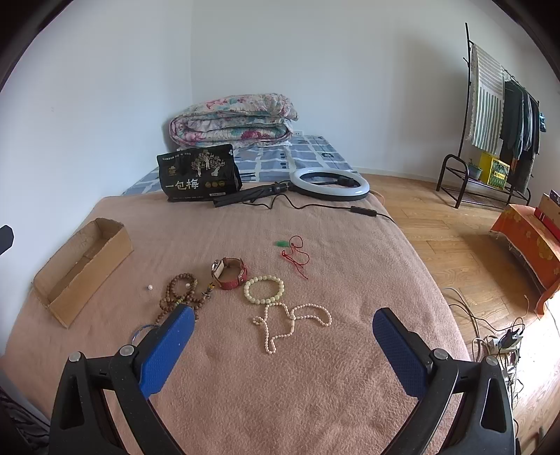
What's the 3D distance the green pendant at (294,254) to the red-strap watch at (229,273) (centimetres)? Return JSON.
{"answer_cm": 12.3}
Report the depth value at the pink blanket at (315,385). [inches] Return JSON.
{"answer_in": 8.3}
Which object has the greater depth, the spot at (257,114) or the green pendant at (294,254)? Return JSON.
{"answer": "spot at (257,114)"}
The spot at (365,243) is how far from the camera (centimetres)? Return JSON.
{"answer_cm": 41.9}
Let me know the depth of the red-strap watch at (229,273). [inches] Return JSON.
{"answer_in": 14.2}
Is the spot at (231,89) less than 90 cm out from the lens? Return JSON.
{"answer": false}
